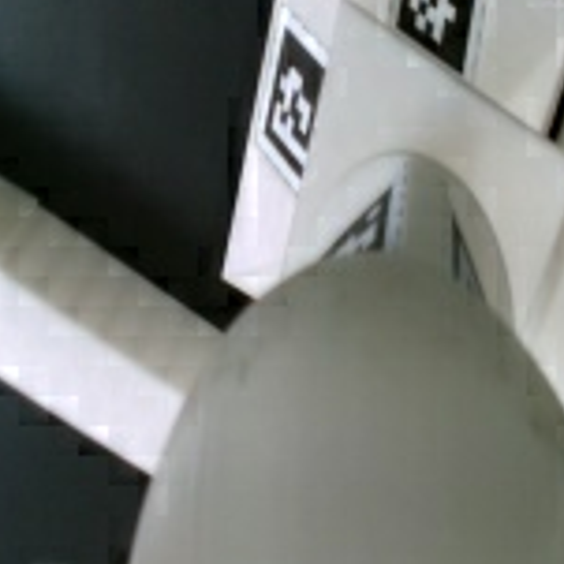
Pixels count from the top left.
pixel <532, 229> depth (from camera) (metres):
0.129
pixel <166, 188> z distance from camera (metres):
0.200
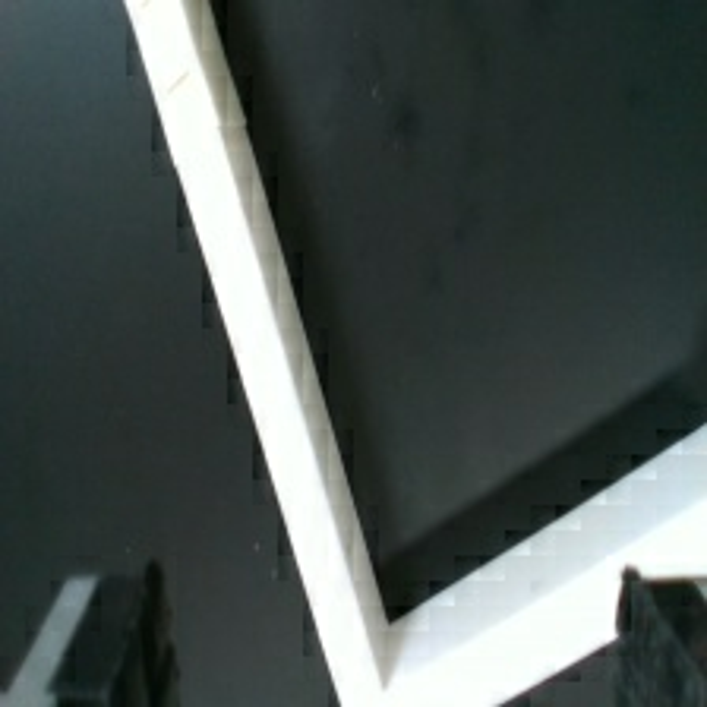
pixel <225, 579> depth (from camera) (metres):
0.255
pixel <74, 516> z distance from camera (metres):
0.260
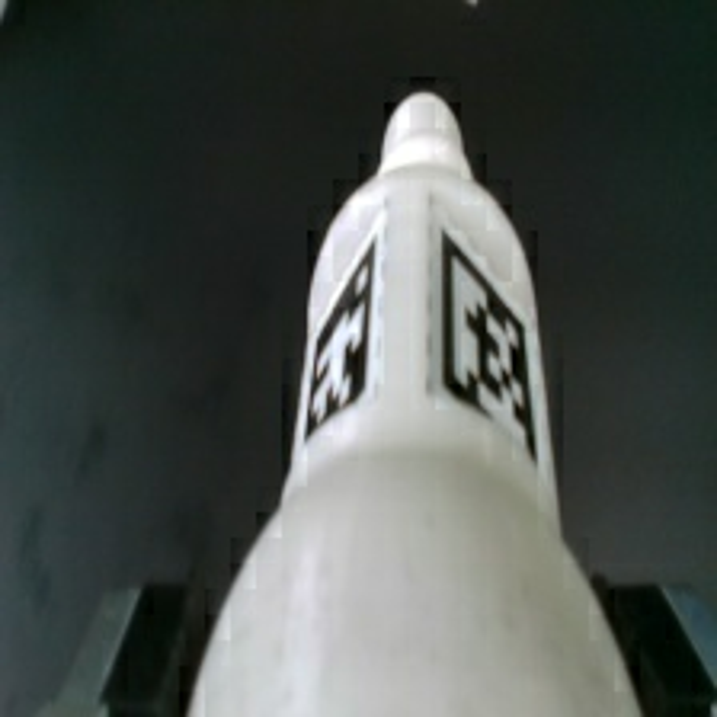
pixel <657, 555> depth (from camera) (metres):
0.211
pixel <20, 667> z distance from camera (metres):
0.177
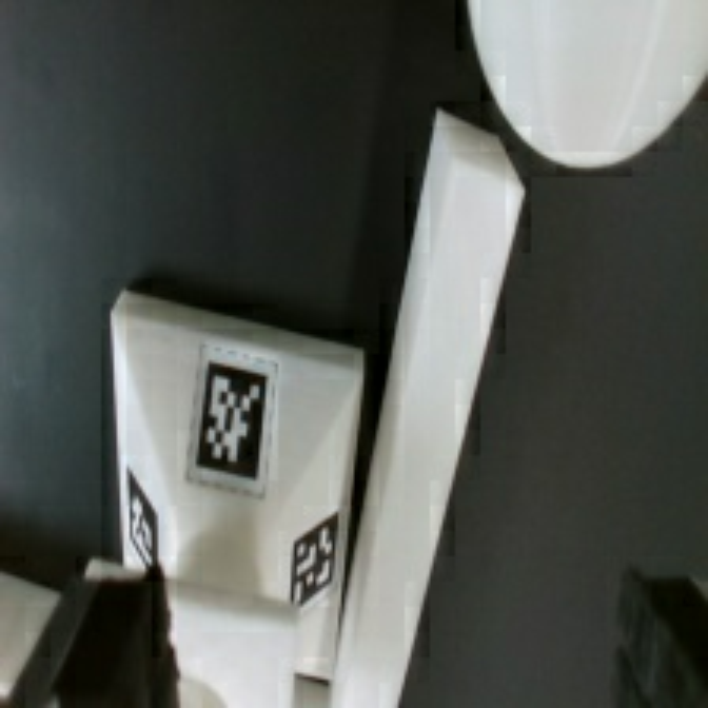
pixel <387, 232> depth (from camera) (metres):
0.170
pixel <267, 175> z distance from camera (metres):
0.165
